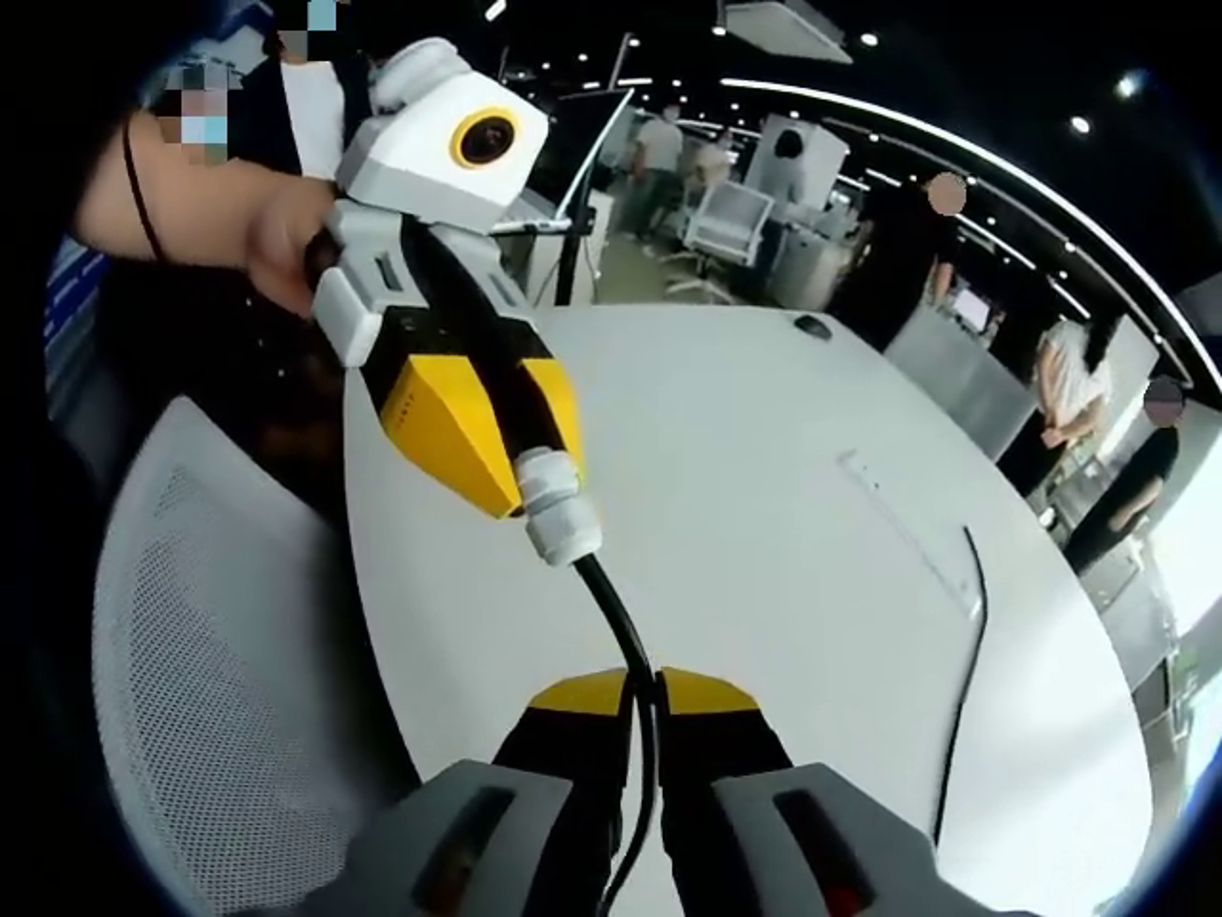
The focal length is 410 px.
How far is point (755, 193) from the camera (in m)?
2.053
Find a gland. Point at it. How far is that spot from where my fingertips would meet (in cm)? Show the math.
Where the fingertips would meet: pixel (641, 660), depth ≈ 12.5 cm
Gland: pixel (554, 509), depth ≈ 10.2 cm
Forward = object depth - fingertip depth = 10.2 - 12.5 = -2.3 cm
Right of the fingertips ≈ -2.3 cm
Down from the fingertips ≈ -5.3 cm
Straight-line distance = √(forward² + right² + down²) = √((-2.3)² + (-2.3)² + (-5.3)²) = 6.2 cm
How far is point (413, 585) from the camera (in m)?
0.268
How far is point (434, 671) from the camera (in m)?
0.230
